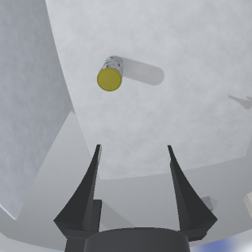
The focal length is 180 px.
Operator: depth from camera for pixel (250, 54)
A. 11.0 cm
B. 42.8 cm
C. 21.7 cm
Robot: B
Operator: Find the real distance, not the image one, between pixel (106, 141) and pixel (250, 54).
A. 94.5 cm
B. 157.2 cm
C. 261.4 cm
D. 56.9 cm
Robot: D
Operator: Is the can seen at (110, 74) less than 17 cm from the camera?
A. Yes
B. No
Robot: B
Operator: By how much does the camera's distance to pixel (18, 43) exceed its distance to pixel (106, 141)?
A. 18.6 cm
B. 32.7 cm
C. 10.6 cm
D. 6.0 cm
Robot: C
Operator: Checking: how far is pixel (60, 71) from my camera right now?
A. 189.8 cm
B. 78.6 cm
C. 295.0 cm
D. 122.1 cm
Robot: D
